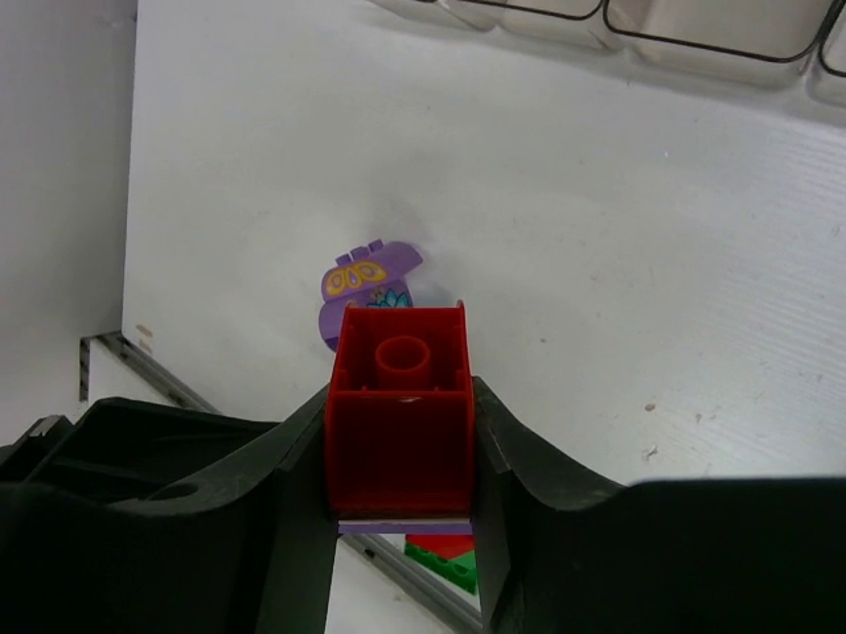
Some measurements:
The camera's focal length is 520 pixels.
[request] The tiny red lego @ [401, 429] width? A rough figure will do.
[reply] 3cm
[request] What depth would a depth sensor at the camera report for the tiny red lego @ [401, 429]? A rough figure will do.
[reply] 12cm
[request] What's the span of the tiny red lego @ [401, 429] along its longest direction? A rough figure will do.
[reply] 5cm
